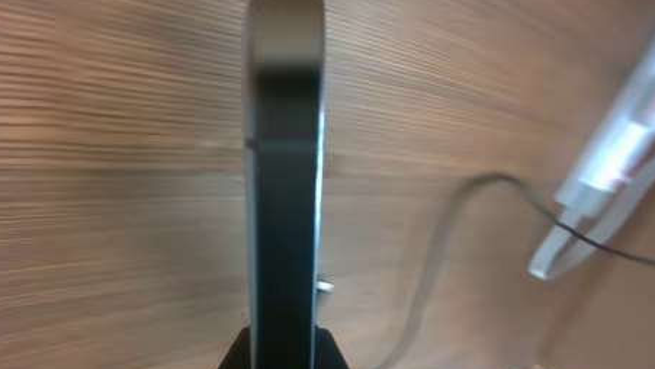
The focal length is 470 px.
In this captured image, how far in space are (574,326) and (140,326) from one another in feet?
2.88

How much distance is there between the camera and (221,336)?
0.902ft

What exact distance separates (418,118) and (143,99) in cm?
16.7

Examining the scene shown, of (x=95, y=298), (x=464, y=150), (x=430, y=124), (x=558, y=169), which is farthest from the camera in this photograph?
(x=558, y=169)

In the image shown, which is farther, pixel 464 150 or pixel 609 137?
pixel 609 137

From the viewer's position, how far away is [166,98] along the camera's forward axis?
0.18 meters

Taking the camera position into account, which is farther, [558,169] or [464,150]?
[558,169]

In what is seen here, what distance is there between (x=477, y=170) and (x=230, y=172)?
215 millimetres

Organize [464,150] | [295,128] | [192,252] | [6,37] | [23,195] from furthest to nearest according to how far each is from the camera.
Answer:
[464,150] → [192,252] → [23,195] → [6,37] → [295,128]

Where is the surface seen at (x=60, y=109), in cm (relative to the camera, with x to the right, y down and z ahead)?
(-9.2, -2.6, 15.5)

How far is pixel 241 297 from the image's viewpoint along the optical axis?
10.53 inches

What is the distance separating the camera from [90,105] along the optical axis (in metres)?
0.16

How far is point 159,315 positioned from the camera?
23.4 centimetres

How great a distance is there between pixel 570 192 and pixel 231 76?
1.416 ft

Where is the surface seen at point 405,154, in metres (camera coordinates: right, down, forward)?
(0.048, -0.018, 0.296)

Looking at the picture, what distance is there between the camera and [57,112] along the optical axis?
155mm

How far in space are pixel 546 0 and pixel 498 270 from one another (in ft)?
0.95

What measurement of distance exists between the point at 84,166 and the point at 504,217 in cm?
37.2

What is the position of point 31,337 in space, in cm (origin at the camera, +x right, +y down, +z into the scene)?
(-12.9, 6.7, 19.3)

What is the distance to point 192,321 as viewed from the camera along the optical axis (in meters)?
0.25

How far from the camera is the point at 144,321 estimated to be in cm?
23.0

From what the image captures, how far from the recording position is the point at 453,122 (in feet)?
1.02
